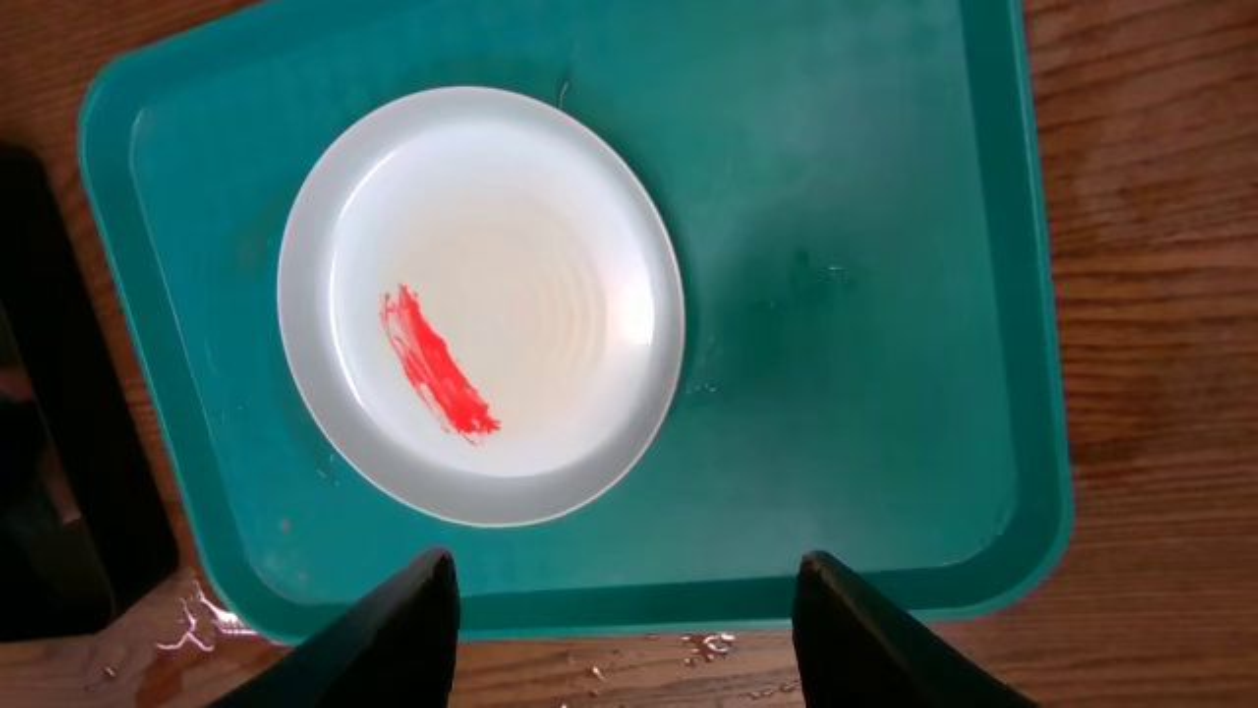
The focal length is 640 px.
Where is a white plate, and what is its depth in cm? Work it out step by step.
Position in the image: (478, 264)
Edge pixels: (480, 89), (480, 524)
Size in pixels = 524 − 89 = 435 px
True size ≈ 18.8 cm
Distance from the camera = focal length × true size / size in pixels = 640 × 18.8 / 435 = 27.7 cm
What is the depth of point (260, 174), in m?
0.304
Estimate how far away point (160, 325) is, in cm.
32.9
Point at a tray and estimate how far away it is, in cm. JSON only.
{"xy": [818, 120], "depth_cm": 24.2}
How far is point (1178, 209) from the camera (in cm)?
22.2
